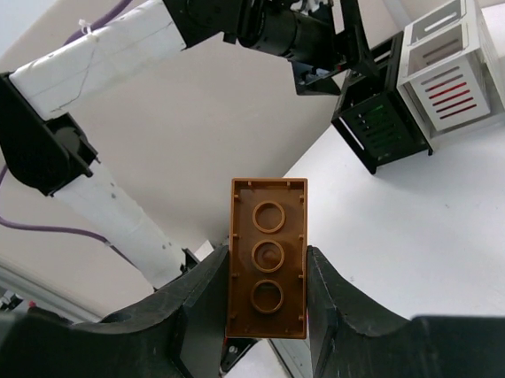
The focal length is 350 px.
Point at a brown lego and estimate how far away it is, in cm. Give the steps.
Location: (268, 210)
Edges: (266, 337), (268, 179)
Span in the image = √((268 − 266)² + (337 − 179)²) = 158 px
Real span ≈ 6.2 cm
Distance from the camera = focal length × real span / span in the image = 350 × 6.2 / 158 = 13.7 cm
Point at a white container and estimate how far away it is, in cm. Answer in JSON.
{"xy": [449, 81], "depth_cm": 45.7}
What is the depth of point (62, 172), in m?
0.391
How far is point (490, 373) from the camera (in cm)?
3.1
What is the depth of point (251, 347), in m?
0.529
